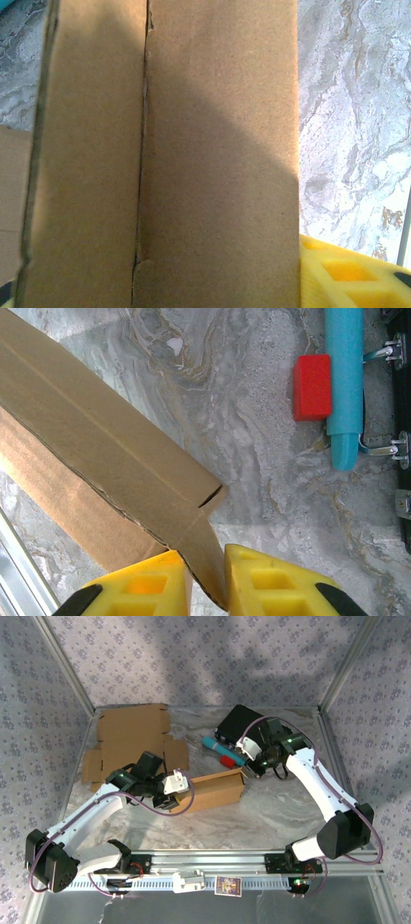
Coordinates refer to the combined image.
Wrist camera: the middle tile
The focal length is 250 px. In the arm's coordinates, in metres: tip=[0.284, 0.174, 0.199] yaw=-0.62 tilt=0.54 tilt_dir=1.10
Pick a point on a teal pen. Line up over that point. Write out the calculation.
Teal pen: pixel (345, 378)
Going straight down, the gripper lands at: (209, 557)
Gap right in the picture ≈ 0.121 m
Gap up in the picture ≈ 0.125 m
Picture right, in the arm's axes = (cos(yaw), sin(yaw)) = (cos(-0.62), sin(-0.62)) = (0.814, -0.581)
Picture up, in the arm's axes = (-sin(yaw), cos(yaw)) = (0.581, 0.814)
Move = gap right * picture right + gap up * picture up = 0.121 * (0.814, -0.581) + 0.125 * (0.581, 0.814) = (0.171, 0.031) m
New position = tip + move = (0.284, 0.174) + (0.171, 0.031) = (0.455, 0.205) m
Length of the move = sqrt(0.171^2 + 0.031^2) = 0.174 m
Already lined up (within 0.02 m)? 0.174 >= 0.02, so no
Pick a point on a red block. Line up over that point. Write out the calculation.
Red block: pixel (312, 386)
Going straight down, the gripper lands at: (209, 557)
Gap right in the picture ≈ 0.092 m
Gap up in the picture ≈ 0.120 m
Picture right, in the arm's axes = (cos(yaw), sin(yaw)) = (cos(-0.62), sin(-0.62)) = (0.814, -0.581)
Picture up, in the arm's axes = (-sin(yaw), cos(yaw)) = (0.581, 0.814)
Move = gap right * picture right + gap up * picture up = 0.092 * (0.814, -0.581) + 0.120 * (0.581, 0.814) = (0.145, 0.044) m
New position = tip + move = (0.284, 0.174) + (0.145, 0.044) = (0.429, 0.218) m
Length of the move = sqrt(0.145^2 + 0.044^2) = 0.152 m
Already lined up (within 0.02 m)? 0.152 >= 0.02, so no
